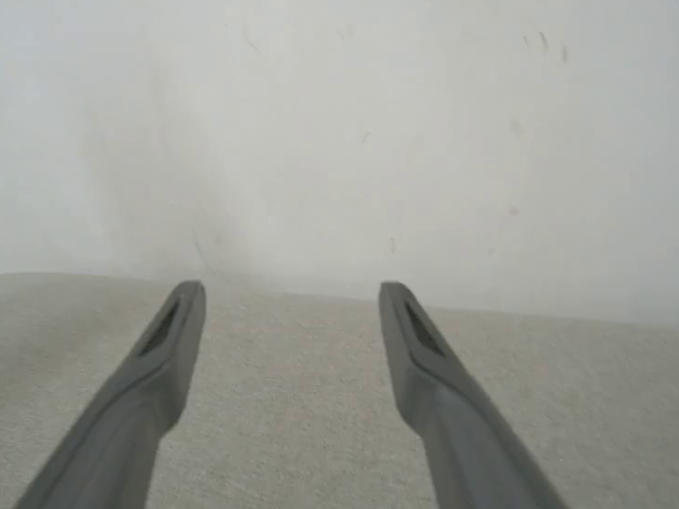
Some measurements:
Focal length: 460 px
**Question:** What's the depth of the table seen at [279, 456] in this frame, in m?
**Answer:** 0.254

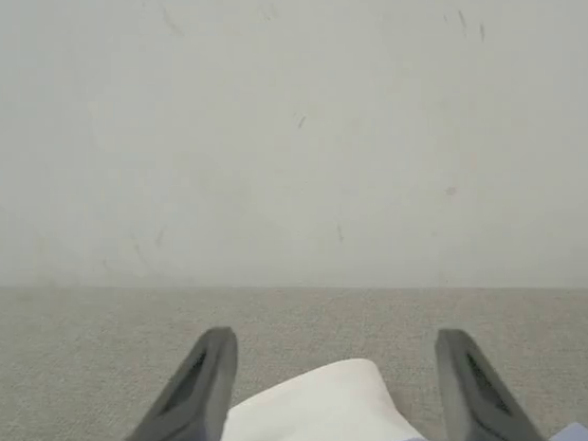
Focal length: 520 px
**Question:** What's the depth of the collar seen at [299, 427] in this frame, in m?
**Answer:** 0.236

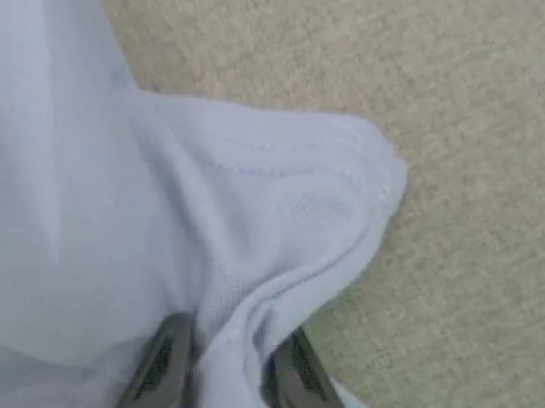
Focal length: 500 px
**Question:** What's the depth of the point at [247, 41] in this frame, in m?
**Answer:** 0.147

